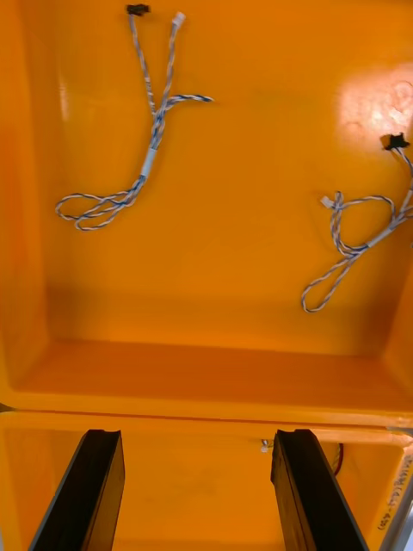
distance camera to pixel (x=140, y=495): 370 millimeters
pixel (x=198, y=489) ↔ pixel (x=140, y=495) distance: 64 millimeters
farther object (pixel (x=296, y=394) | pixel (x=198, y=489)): Pixel (x=198, y=489)
